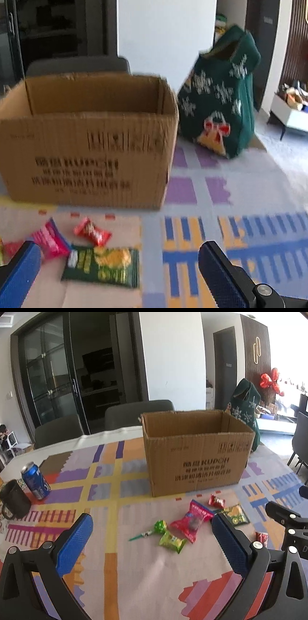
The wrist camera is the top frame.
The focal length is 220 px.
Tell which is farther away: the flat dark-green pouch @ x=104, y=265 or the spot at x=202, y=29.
The spot at x=202, y=29.
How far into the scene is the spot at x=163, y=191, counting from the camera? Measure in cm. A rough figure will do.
29 cm.
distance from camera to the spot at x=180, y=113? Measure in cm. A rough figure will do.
44 cm.
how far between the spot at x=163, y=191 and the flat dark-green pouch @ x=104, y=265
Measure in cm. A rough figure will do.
12 cm.
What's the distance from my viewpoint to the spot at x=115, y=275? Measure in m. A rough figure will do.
0.22 m.
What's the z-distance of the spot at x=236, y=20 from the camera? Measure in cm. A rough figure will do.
303 cm.
